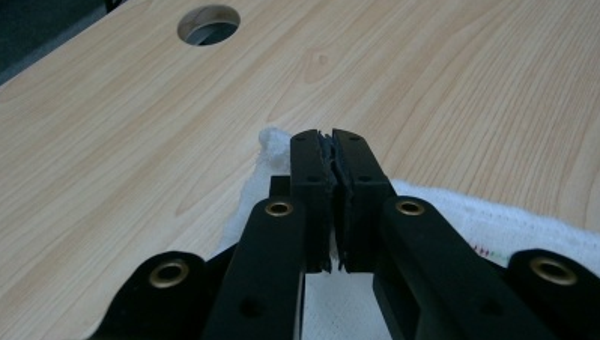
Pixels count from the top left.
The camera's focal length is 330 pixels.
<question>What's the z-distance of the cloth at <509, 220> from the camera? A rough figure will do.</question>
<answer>Its depth is about 16 cm.</answer>
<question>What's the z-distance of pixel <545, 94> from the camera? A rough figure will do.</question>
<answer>Its depth is about 20 cm.</answer>
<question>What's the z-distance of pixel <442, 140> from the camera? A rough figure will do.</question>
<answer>Its depth is about 19 cm.</answer>
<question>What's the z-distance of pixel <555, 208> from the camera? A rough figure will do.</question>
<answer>Its depth is about 16 cm.</answer>
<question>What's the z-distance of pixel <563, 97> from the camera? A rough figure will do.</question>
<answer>Its depth is about 20 cm.</answer>
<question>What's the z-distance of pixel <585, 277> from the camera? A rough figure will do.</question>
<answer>Its depth is about 6 cm.</answer>
